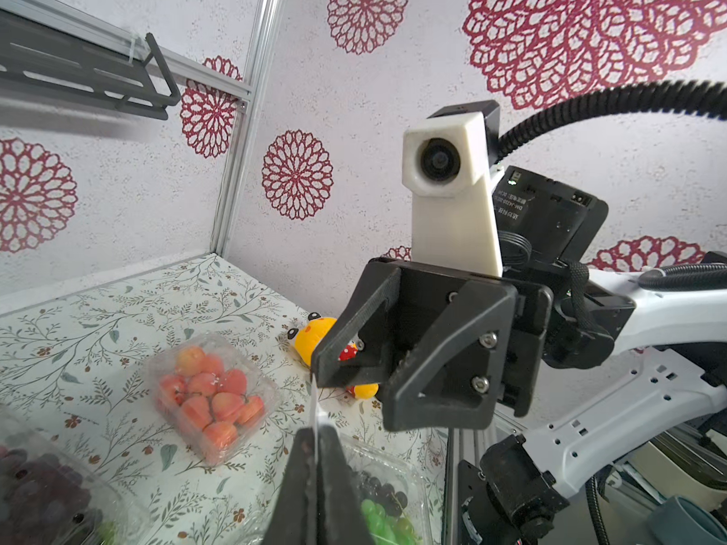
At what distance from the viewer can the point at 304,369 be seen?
59.1cm

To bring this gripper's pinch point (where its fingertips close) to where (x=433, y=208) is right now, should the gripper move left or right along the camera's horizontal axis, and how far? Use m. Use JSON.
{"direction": "right", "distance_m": 0.050}

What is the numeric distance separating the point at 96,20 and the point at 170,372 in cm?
48.6

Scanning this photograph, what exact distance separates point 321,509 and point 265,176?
818 mm

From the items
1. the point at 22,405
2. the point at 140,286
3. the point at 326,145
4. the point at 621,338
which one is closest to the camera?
the point at 621,338

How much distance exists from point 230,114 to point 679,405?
88.6 cm

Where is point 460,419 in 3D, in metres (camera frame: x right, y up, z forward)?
(0.045, -0.066, 0.155)

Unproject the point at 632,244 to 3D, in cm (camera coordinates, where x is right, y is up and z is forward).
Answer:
(45.7, 4.6, 59.4)

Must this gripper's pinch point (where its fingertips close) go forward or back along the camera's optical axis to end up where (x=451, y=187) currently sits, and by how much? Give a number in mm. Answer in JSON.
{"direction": "forward", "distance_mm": 65}

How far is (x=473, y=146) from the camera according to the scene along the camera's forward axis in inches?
5.74

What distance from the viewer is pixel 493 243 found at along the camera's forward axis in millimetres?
167

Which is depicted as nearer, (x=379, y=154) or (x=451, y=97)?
(x=451, y=97)

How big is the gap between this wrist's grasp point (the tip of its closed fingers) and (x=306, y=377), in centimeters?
51.2

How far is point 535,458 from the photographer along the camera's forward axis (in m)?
0.417

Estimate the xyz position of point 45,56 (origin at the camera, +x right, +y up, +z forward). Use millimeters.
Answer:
(-393, 253, 324)

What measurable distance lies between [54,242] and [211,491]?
1.543ft

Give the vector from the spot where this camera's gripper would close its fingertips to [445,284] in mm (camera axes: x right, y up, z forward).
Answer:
(54, 44, 71)

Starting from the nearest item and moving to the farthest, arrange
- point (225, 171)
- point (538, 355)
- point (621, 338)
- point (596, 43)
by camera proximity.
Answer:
point (538, 355)
point (621, 338)
point (596, 43)
point (225, 171)

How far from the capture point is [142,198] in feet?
1.913

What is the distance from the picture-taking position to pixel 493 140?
152 mm

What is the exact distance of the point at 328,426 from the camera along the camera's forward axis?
0.296 feet

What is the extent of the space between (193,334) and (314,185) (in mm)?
424

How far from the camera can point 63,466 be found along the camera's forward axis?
256 mm

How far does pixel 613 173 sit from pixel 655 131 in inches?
2.81

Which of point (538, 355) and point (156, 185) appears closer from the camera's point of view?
point (538, 355)

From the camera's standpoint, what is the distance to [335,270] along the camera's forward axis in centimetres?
78.4

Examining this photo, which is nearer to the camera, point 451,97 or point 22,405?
point 22,405
